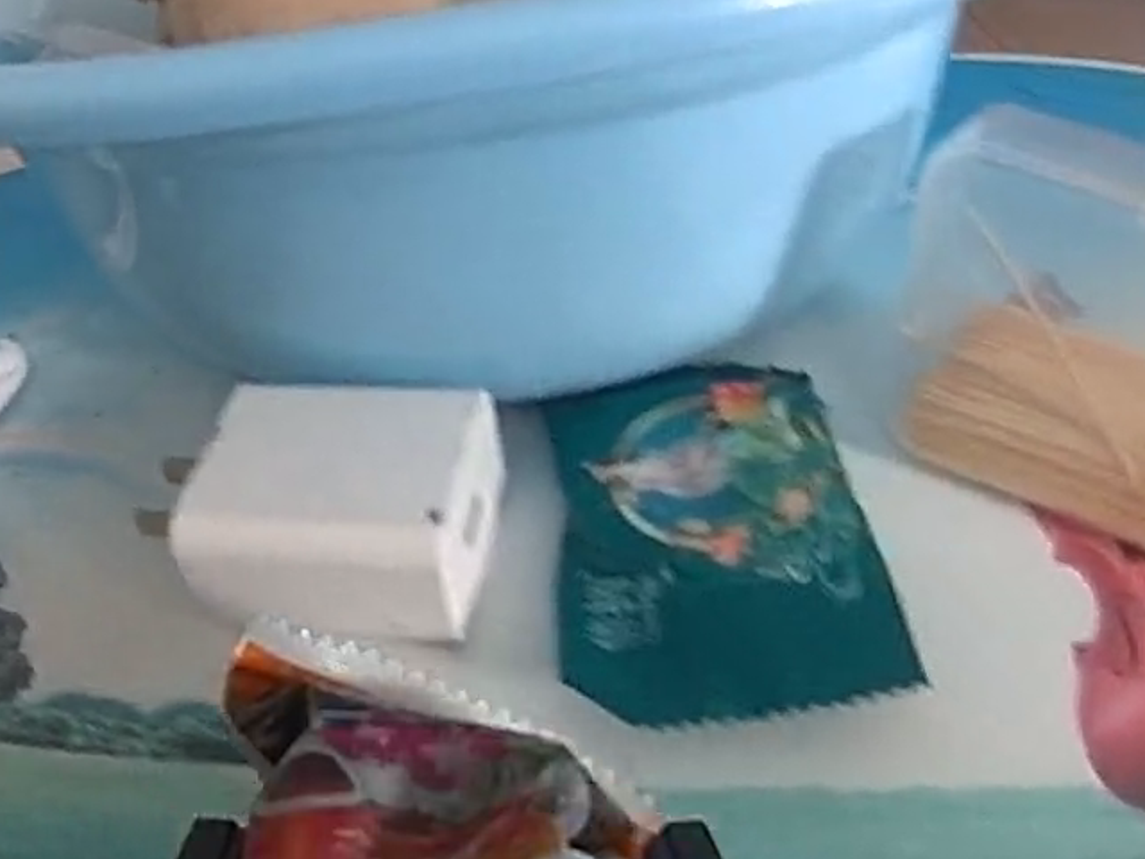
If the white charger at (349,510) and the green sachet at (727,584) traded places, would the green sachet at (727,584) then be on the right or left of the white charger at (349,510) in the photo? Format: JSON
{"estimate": "left"}

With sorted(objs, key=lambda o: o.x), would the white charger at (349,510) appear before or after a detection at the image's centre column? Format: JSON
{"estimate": "before"}

